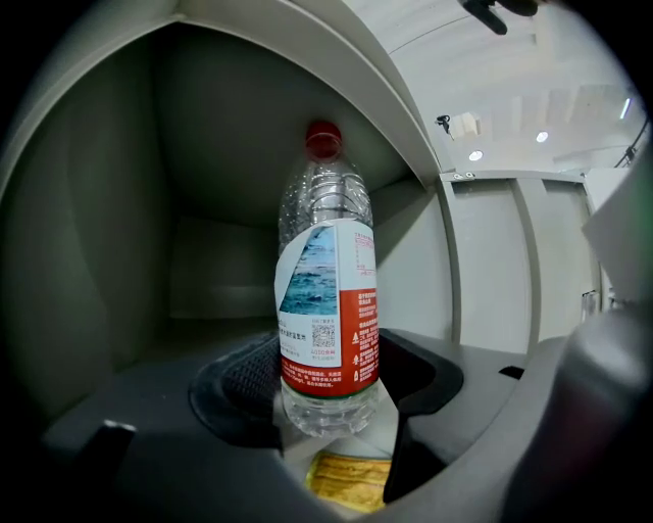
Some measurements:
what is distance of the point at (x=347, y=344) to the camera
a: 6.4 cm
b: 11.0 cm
a
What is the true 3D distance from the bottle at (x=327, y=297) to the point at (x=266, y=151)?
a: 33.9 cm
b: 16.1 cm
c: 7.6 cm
b
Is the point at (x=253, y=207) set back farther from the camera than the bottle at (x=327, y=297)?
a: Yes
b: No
a
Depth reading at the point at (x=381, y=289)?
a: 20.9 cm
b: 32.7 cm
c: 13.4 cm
a
